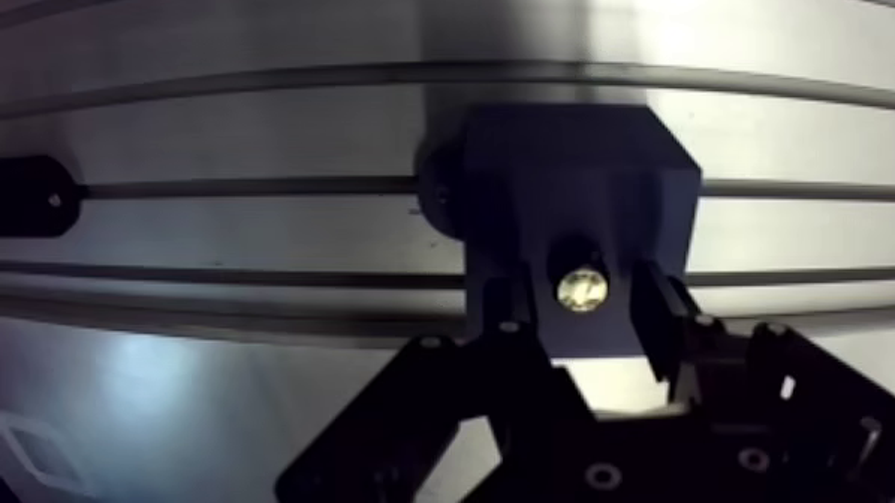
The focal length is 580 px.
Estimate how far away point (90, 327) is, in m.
0.280
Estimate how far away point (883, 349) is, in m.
0.280
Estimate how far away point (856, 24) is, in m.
0.206
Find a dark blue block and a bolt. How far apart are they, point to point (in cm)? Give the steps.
Dark blue block: at (576, 187), depth ≈ 17.0 cm
Bolt: at (581, 291), depth ≈ 17.7 cm
Difference in the image plane ≈ 3.2 cm
Depth difference = 17.7 − 17.0 = 0.7 cm
Distance = √(difference in the image plane² + depth difference²) = √(3.2² + 0.7²) = 3.3 cm
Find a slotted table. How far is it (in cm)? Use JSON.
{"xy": [777, 47], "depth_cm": 21.3}
